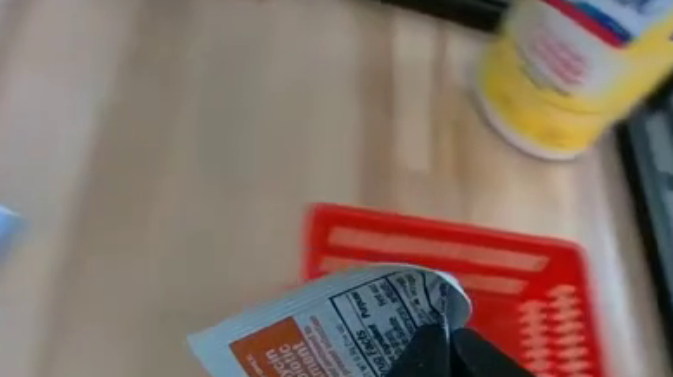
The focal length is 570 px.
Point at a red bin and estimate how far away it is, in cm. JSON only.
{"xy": [521, 306], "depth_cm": 33.5}
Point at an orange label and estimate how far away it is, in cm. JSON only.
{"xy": [308, 365], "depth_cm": 11.6}
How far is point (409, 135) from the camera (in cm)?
37.6
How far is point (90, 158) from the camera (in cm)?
29.3
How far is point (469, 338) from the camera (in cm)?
10.3
